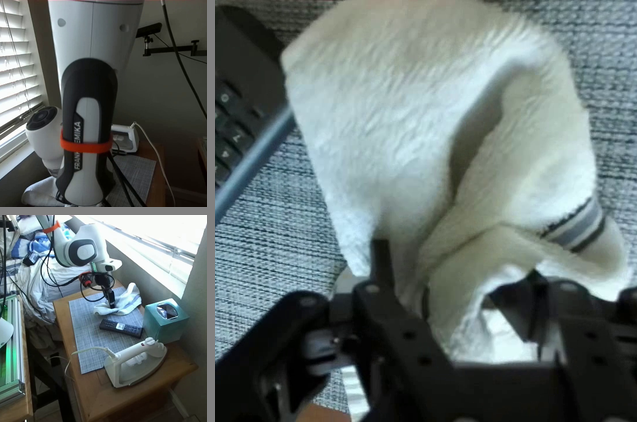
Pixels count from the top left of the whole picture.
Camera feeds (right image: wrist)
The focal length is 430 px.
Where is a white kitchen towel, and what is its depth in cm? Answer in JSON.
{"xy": [415, 140], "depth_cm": 14.5}
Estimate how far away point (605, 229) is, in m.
0.15
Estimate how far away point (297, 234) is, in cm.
22.6
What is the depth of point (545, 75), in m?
0.14
